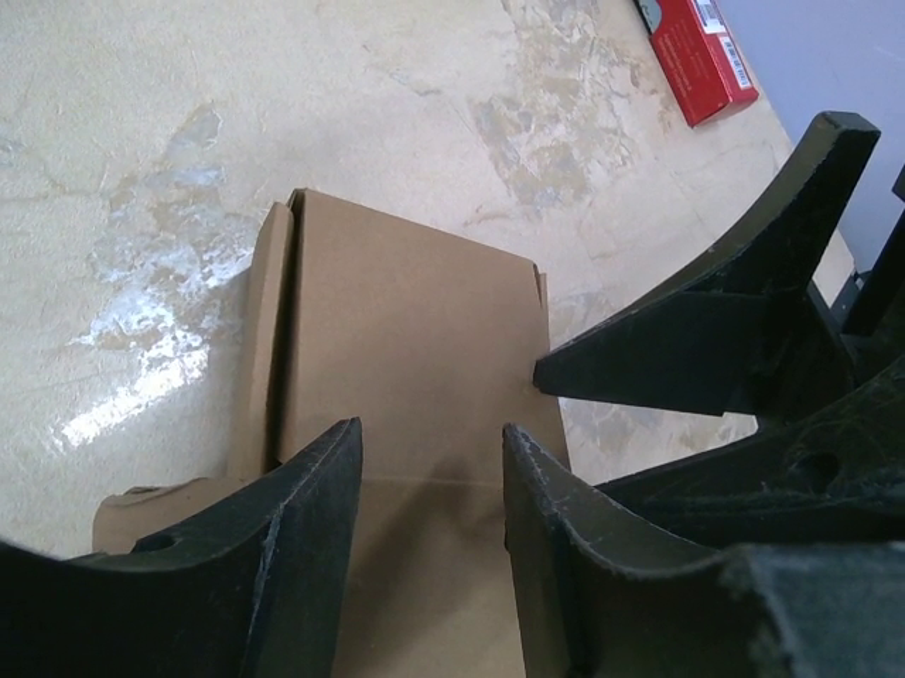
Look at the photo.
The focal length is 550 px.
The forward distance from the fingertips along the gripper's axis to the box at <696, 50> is 38.0 cm.
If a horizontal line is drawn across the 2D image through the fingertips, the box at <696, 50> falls above it.
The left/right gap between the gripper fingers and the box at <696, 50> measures 19.7 cm to the right.
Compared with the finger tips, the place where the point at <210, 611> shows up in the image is lower.
